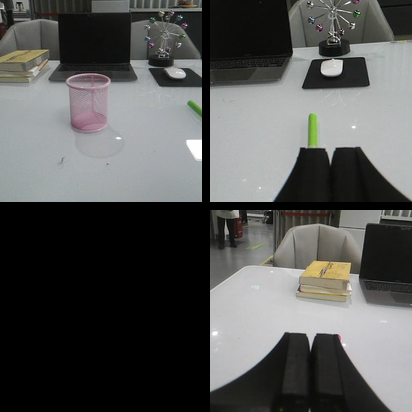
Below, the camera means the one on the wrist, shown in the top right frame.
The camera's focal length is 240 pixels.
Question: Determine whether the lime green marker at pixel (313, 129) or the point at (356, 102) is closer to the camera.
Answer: The lime green marker at pixel (313, 129)

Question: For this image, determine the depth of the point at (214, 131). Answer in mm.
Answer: 464 millimeters

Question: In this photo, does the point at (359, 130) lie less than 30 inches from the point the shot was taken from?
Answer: Yes

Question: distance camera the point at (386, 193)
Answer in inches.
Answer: 3.2 inches

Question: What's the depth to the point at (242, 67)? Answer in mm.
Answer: 732 millimeters

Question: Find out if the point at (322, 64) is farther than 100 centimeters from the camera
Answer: No

